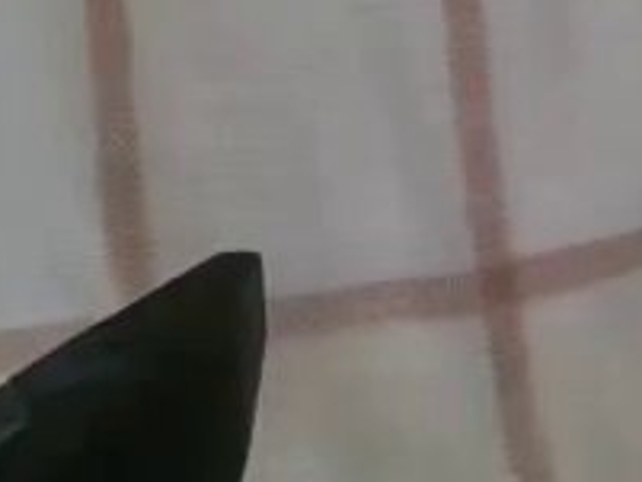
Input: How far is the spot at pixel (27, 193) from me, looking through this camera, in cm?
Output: 17.4 cm
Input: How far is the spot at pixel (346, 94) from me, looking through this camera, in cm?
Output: 17.0 cm
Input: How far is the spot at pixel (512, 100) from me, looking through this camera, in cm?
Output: 16.8 cm
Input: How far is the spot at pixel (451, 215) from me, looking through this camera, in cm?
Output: 17.0 cm
